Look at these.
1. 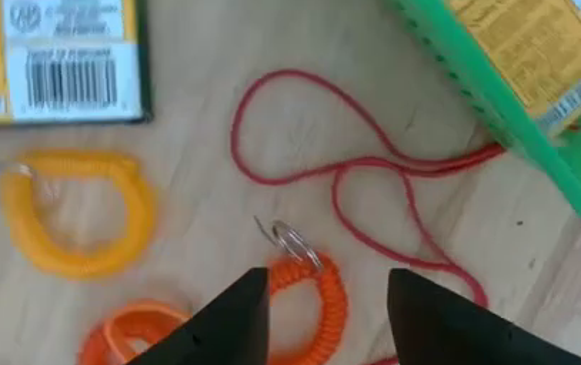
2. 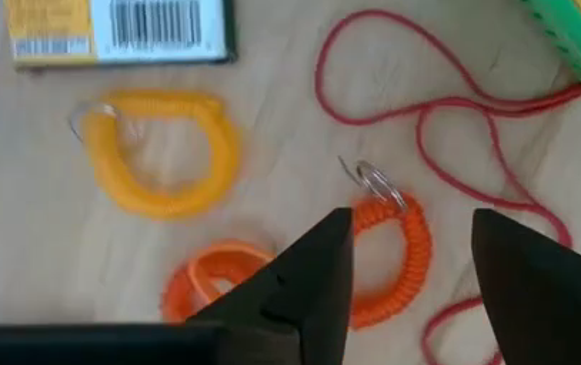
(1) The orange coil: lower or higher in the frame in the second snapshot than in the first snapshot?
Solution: higher
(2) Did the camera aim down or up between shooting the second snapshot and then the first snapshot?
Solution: up
